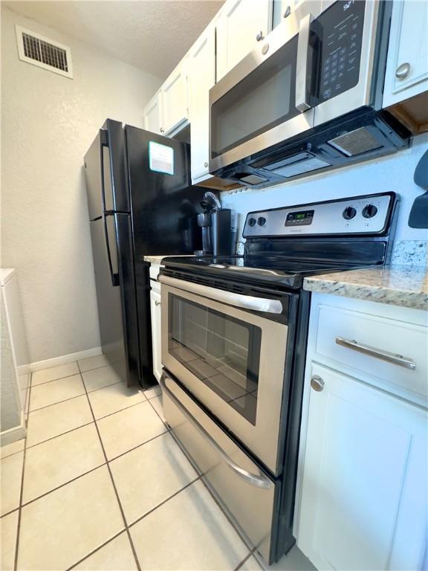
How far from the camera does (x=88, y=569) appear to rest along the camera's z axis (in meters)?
0.75

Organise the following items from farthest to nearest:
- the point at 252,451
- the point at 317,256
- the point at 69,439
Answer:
1. the point at 69,439
2. the point at 317,256
3. the point at 252,451

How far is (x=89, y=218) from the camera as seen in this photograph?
2.02 m

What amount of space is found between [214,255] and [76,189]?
56.0 inches

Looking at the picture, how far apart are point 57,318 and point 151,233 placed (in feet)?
4.22

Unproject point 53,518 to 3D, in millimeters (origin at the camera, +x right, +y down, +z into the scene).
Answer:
(-639, 930, 900)

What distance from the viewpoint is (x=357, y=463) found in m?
0.54

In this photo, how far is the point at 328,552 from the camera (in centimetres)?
62

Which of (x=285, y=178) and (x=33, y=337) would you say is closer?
(x=285, y=178)

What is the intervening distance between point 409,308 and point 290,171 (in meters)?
0.98

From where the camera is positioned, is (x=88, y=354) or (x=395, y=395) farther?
(x=88, y=354)

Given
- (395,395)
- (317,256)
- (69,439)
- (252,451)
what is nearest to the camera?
(395,395)

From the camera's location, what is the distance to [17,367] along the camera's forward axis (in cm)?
136

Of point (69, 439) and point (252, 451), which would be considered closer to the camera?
point (252, 451)

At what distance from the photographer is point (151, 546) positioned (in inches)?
32.1

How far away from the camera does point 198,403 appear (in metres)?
0.99

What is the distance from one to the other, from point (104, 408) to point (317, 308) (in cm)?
157

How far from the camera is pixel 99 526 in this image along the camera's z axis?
0.88 metres

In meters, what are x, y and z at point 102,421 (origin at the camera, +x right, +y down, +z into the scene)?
(-0.69, 0.85, 1.40)

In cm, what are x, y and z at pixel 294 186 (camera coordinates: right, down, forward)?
(45, -55, 126)

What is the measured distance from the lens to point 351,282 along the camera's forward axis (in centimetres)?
52

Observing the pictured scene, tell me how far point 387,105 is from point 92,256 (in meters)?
2.20

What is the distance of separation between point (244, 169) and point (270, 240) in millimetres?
403
